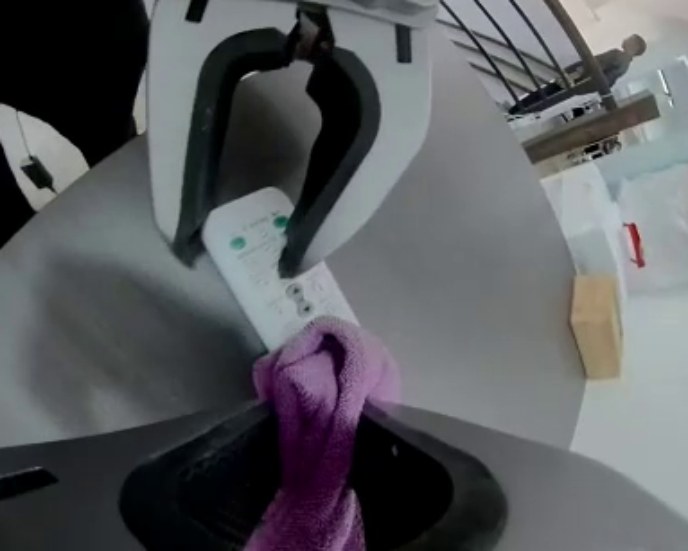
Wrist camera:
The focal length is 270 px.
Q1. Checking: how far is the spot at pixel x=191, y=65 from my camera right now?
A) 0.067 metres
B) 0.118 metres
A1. A

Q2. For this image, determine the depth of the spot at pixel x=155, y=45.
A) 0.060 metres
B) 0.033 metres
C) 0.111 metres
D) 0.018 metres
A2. A

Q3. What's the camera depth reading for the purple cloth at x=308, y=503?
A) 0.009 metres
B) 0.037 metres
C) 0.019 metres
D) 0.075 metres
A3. D

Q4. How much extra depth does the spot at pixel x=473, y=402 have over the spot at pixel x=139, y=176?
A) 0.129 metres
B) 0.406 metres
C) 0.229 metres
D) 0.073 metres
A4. A

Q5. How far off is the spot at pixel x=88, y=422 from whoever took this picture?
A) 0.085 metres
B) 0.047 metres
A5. A

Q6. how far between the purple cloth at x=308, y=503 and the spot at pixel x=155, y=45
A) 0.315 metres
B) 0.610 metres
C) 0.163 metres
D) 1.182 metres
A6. C

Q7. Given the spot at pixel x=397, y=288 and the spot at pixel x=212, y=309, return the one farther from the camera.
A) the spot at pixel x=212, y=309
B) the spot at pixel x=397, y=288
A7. B

